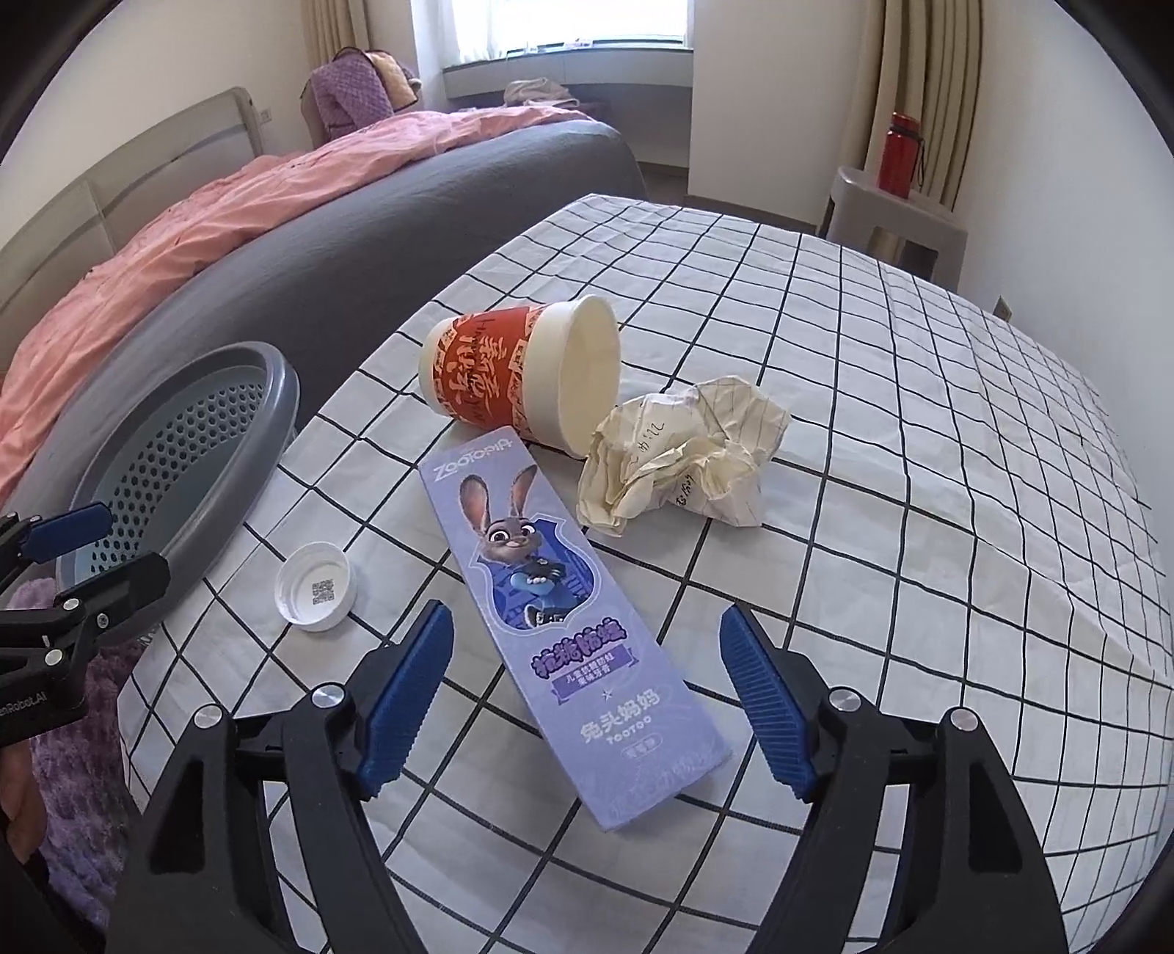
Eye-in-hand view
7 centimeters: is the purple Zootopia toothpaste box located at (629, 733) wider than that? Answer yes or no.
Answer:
no
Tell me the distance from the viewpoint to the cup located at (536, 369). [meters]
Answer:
Close to 0.166 meters.
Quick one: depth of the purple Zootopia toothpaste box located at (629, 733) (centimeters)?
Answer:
Looks like 11.2 centimeters.
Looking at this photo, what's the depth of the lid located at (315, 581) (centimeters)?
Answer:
That's 17.4 centimeters.
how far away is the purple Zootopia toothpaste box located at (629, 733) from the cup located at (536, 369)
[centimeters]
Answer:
13.0 centimeters or so.
